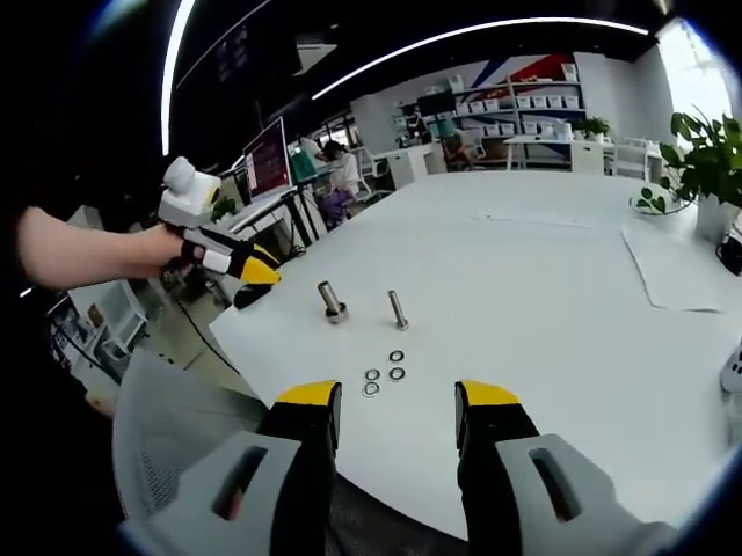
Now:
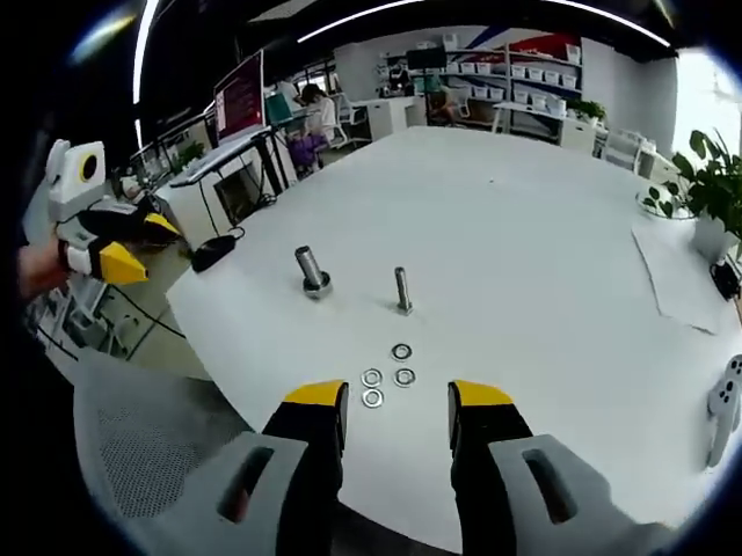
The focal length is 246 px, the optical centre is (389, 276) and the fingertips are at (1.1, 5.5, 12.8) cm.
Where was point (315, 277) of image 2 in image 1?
[334, 305]
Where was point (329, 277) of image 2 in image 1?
[345, 305]
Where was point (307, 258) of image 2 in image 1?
[327, 290]
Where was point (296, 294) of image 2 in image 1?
[319, 321]
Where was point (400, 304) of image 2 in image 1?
[398, 321]
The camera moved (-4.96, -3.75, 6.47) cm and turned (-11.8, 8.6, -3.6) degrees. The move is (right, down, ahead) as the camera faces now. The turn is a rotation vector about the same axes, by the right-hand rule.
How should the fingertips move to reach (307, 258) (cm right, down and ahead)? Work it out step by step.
Same point in image 1: (327, 290)
Lens distortion: small
Corrected for the turn = (327, 290) rotated by (11.8, -8.6, 3.6) degrees = (286, 233)
Parallax in y = 233 − 258 = -25 px
Pixels from centre = 233 − 276 = -43 px
Depth = (focal length × move down − pixels from centre × move ahead) / parallax = (246 × (-3.75) − (-43) × 6.47) / (-25) = (-922.5 − (-278.21)) / (-25) = -644.29 / (-25) = 25.8 cm
Right of the camera ≈ -9.0 cm
Down from the camera ≈ -2.0 cm
From the fingertips = (right, down, depth) − fingertips = (-9.0, -2.0, 25.8) − (1.1, 5.5, 12.8) = (-10.1, -7.5, 13.0) cm
Between the fingers? no
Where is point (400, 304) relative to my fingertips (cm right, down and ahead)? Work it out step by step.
Same point in image 1: (398, 321)
Lens distortion: small
Corrected for the turn = (398, 321) rotated by (11.8, -8.6, 3.6) degrees = (360, 269)
Parallax in x = 360 − 400 = -40 px
Pixels from centre = 360 − 389 = -29 px
Depth = (focal length × move right − pixels from centre × move ahead) / parallax = (246 × (-4.96) − (-29) × 6.47) / (-40) = (-1220.16 − (-187.63)) / (-40) = -1032.53 / (-40) = 25.8 cm
Right of the camera = (x − centre x) × depth / focal length = (400 − 389) × 25.8 / 246 = 1.2 cm
Down from the camera = (y − centre y) × depth / focal length = (304 − 276) × 25.8 / 246 = 2.9 cm
From the fingertips = (right, down, depth) − fingertips = (1.2, 2.9, 25.8) − (1.1, 5.5, 12.8) = (0.1, -2.6, 13.0) cm
Between the fingers? no
